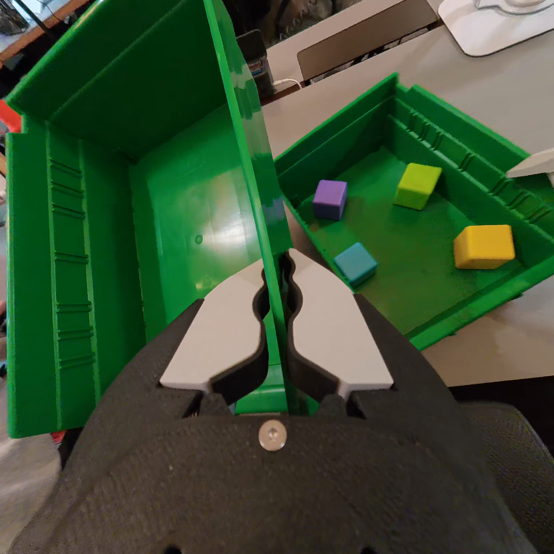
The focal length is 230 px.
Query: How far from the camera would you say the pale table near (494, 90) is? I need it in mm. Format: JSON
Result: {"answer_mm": 357}
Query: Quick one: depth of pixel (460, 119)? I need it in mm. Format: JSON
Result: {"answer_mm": 255}
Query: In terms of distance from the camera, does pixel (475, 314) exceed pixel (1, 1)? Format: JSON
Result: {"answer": false}
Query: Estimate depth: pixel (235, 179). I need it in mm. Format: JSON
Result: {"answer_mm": 226}
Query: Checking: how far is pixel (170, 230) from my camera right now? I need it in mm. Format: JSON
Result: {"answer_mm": 252}
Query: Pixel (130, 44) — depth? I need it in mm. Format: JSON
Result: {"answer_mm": 186}
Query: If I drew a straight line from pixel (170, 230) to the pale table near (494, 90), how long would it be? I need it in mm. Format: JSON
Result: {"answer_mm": 519}
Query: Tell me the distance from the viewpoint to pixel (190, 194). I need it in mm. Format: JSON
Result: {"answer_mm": 247}
